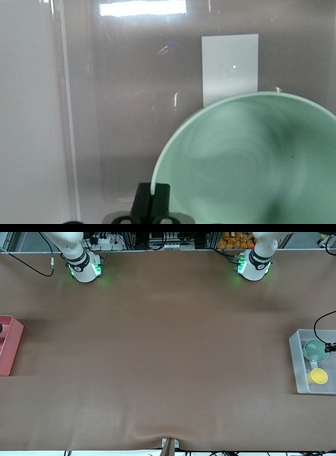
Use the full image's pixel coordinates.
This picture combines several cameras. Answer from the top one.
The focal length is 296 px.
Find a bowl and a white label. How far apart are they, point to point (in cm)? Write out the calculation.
Bowl: pixel (277, 181), depth: about 20.0 cm
White label: pixel (229, 68), depth: about 18.7 cm
Gap across the image: about 8.3 cm
Depth gap = 20.0 - 18.7 = 1.3 cm
Total distance = sqrt(gap across the image^2 + depth gap^2) = sqrt(8.3^2 + 1.3^2) = 8.4 cm
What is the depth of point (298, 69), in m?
0.186
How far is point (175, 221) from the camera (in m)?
0.120
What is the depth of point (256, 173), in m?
0.201
